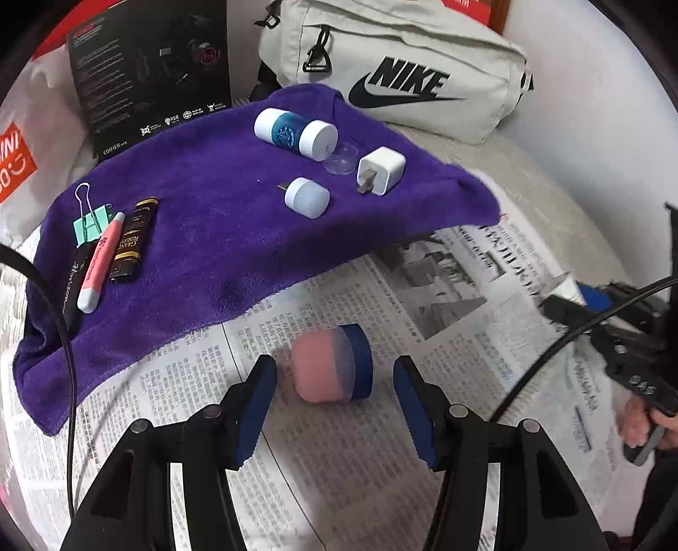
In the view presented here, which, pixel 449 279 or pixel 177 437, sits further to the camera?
pixel 449 279

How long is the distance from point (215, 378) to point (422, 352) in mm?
111

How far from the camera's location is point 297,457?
10.3 cm

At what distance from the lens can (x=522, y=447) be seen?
0.052 metres

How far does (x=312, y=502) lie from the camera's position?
91 mm

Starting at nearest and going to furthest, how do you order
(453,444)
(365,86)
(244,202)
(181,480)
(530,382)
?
(453,444) < (181,480) < (530,382) < (244,202) < (365,86)

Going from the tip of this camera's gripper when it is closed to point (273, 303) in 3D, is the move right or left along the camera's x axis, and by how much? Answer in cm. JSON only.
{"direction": "left", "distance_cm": 3.4}

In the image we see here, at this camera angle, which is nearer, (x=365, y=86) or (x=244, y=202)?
(x=244, y=202)

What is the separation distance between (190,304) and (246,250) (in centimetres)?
3.7

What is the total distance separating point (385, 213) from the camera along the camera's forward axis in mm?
140

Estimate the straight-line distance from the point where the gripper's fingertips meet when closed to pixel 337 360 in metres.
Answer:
0.020

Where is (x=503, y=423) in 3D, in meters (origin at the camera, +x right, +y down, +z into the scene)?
(0.096, 0.073, 0.112)

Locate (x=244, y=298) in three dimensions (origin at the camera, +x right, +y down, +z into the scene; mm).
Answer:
(-47, 2, 129)

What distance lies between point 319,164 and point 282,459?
215 millimetres

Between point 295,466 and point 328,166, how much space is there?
0.215 metres

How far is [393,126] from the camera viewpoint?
277 millimetres

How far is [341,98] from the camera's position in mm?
234

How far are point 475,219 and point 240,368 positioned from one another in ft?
0.655

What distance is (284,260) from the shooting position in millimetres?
125

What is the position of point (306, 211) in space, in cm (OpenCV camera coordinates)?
(-1.9, -5.3, 16.0)

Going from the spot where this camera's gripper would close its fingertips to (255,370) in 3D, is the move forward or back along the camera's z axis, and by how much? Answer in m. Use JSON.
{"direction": "back", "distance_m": 0.028}

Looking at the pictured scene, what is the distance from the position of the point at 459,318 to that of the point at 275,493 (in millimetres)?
140

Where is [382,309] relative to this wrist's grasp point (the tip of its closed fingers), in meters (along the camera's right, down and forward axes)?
(0.027, -0.026, 0.016)

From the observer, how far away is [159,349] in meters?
0.121

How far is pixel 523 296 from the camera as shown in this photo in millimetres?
158

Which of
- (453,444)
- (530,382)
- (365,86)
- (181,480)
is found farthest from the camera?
(365,86)
